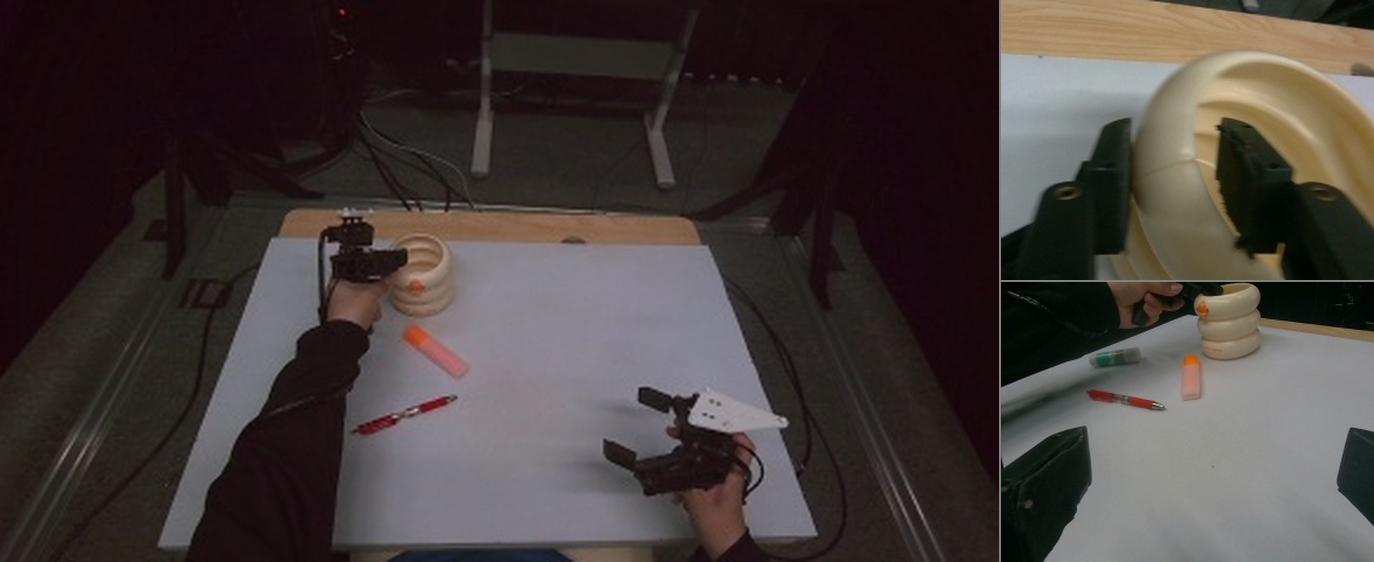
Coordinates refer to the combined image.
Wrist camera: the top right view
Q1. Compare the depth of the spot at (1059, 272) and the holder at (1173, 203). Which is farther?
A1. From the camera's viewpoint, the farther of the spot at (1059, 272) and the holder at (1173, 203) is the holder at (1173, 203).

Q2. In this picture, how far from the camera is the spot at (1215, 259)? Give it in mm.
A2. The spot at (1215, 259) appears at a camera distance of 73 millimeters.

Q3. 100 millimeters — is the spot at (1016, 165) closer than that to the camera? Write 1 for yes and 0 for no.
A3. 0

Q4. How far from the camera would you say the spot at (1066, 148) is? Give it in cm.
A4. From the viewpoint of this photo, the spot at (1066, 148) is 17.4 centimeters away.

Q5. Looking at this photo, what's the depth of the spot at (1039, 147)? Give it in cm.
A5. The spot at (1039, 147) appears at a camera distance of 16.7 centimeters.

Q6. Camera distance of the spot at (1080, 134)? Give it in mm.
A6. From where the picture was taken, the spot at (1080, 134) is about 181 millimeters away.

